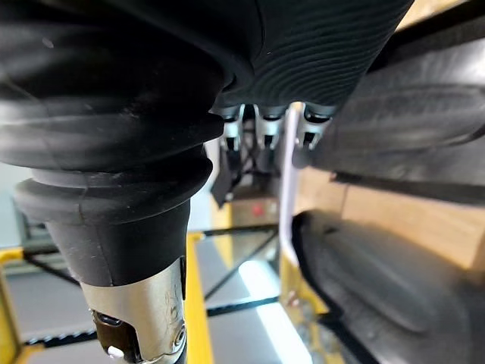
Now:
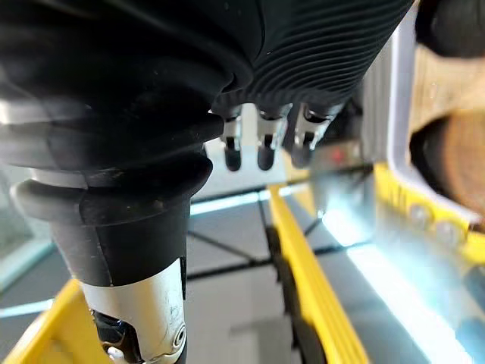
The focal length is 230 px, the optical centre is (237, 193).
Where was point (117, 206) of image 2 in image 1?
on the gripper
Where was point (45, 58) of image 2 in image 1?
on the gripper
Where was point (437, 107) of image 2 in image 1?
[311, 199]
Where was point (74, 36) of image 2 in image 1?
on the gripper
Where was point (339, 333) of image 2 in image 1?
out of view
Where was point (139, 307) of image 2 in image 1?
on the gripper
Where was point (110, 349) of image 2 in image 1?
on the gripper
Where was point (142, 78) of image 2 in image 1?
on the gripper
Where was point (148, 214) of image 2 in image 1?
on the gripper
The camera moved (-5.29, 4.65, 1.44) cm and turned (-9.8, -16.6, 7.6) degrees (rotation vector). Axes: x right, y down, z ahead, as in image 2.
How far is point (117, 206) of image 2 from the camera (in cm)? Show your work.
In image 1: it moves with the camera, so can't triangulate
Depth by eye ≈ 5.8 cm
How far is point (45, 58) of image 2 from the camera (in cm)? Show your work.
In image 1: it moves with the camera, so can't triangulate
Depth by eye ≈ 4.1 cm
